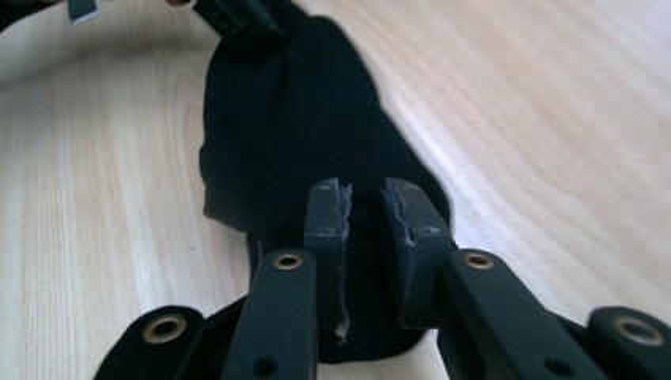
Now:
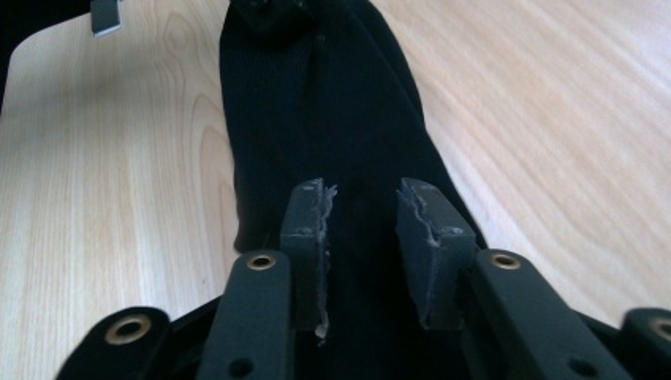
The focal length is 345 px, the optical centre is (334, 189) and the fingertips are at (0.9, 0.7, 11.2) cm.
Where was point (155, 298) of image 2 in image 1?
[147, 267]
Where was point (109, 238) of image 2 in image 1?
[101, 215]
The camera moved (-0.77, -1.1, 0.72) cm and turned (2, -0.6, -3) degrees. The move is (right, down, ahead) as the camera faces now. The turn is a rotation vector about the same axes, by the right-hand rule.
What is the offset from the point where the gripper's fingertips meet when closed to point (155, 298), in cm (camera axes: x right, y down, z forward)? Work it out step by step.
In image 1: (147, 267)
Lens distortion: small
Without the rotation = (147, 267) rotated by (-2, 0.6, 3) degrees = (146, 269)
Parallax in y = 269 - 298 = -29 px
Pixels from centre = 269 - 189 = 80 px
Depth = (focal length · move down - pixels from centre · move ahead) / parallax = (345 · (-1.1) - 80 · 0.72) / (-29) = (-379.5 - 57.6) / (-29) = -437.1 / (-29) = 15.1 cm
Right of the camera = (x - centre x) · depth / focal length = (155 - 334) · 15.1 / 345 = -7.8 cm
Down from the camera = (y - centre y) · depth / focal length = (298 - 189) · 15.1 / 345 = 4.8 cm
From the fingertips = (right, down, depth) - fingertips = (-7.8, 4.8, 15.1) - (0.9, 0.7, 11.2) = (-8.7, 4.1, 3.9) cm
If I closed now, would that point be between the fingertips? no
